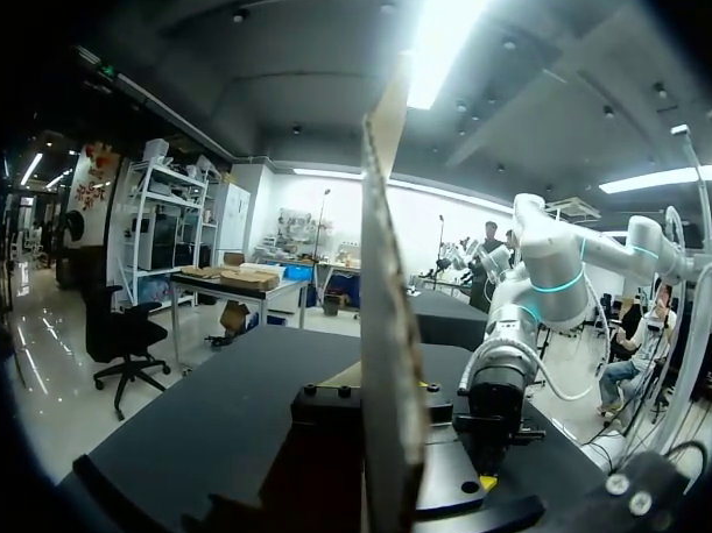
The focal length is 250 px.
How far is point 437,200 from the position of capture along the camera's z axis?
4.91m

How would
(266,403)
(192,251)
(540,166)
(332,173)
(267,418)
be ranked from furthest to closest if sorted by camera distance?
(332,173)
(540,166)
(192,251)
(266,403)
(267,418)

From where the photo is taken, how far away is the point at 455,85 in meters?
2.19

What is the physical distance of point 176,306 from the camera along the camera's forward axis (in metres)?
1.34

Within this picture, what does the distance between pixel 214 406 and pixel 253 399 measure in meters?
0.07

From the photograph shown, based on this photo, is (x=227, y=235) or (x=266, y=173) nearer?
(x=227, y=235)

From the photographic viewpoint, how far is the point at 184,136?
2784 mm

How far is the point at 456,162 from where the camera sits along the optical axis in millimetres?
3970

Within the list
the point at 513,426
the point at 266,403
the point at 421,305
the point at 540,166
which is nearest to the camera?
the point at 513,426

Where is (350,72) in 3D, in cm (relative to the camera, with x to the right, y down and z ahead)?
(-11.3, -237.3, 230.2)

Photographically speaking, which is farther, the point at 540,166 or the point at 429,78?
the point at 540,166

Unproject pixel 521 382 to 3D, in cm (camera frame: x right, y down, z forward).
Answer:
(18.7, 13.1, 20.9)

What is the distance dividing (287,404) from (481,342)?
1147mm

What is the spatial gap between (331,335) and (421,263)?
435.2 cm

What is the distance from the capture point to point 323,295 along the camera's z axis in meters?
4.15

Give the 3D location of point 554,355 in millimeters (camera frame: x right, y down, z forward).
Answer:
(2801, 1246, 2468)

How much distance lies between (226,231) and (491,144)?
454.9 centimetres

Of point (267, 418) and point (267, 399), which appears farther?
point (267, 399)

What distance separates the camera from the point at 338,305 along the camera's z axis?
12.712 feet

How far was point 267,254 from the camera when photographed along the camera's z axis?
4382 mm

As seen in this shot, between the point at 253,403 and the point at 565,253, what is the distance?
0.54 m

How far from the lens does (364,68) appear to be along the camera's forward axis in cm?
218.6

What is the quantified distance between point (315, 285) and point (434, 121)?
338.7cm
